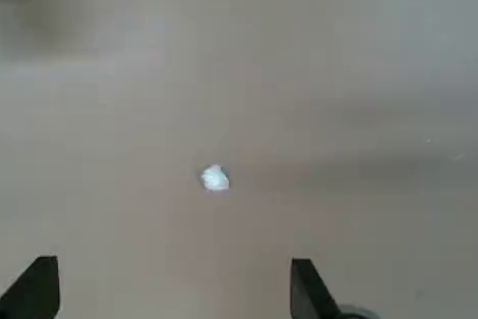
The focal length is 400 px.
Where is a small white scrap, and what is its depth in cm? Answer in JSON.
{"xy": [215, 180], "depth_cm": 52.2}
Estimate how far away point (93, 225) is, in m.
0.560
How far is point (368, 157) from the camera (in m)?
0.510
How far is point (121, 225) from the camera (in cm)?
55.5
